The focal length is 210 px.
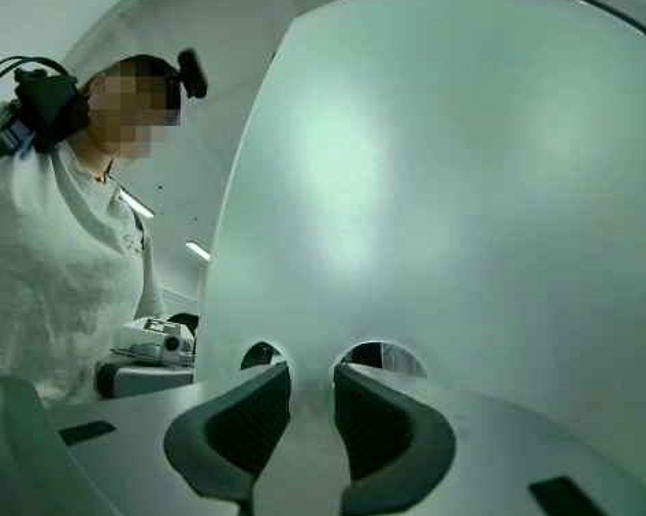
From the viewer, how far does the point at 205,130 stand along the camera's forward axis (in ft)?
7.146

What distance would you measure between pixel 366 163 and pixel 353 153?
0.012 m

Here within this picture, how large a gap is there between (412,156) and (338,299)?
11.2 centimetres

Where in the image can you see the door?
(311, 351)

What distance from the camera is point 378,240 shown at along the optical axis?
0.425 feet

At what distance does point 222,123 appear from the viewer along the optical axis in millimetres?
2161

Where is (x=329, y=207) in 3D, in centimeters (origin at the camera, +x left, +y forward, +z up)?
(-0.4, 13.4, 3.3)

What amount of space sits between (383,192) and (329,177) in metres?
0.038

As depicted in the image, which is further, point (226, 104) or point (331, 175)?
point (226, 104)

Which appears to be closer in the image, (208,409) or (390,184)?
(208,409)

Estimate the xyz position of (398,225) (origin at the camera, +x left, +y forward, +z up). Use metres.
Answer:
(-0.049, 0.129, 0.021)

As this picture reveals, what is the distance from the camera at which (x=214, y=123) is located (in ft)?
6.978

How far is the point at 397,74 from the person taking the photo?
0.148 metres

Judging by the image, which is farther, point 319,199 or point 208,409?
point 319,199

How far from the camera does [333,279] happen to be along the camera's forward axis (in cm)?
12.9

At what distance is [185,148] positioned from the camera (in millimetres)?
2303

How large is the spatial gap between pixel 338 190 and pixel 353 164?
0.023 meters

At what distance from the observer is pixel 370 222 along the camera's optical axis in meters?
0.131
